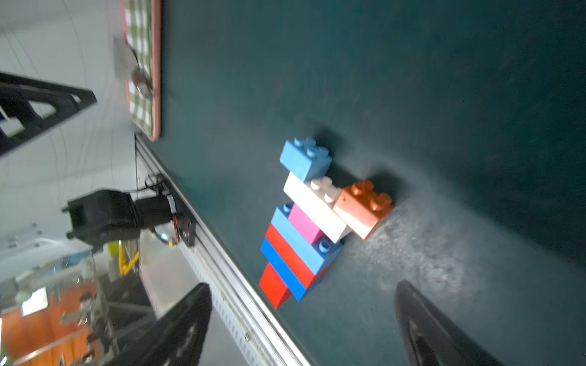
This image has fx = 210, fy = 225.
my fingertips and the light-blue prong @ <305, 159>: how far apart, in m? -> 0.102 m, roughly.
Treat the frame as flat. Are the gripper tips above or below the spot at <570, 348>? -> In the frame, the gripper tips are above the spot at <570, 348>.
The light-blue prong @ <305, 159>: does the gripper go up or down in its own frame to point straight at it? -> Move up.
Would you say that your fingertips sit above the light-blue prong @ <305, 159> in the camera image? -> No.
